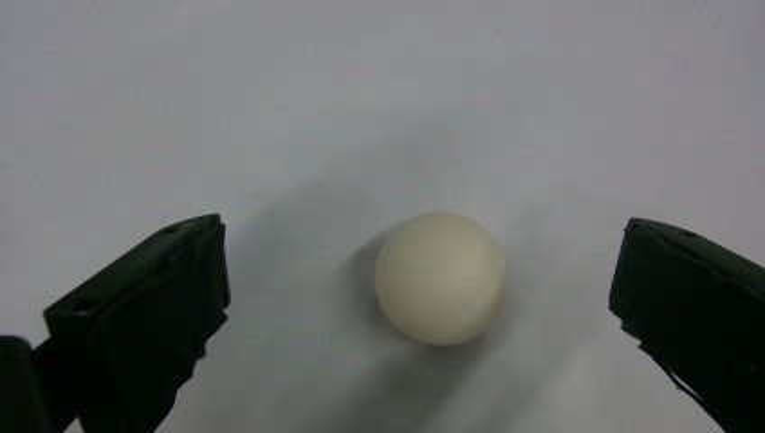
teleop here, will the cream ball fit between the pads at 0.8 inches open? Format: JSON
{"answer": false}
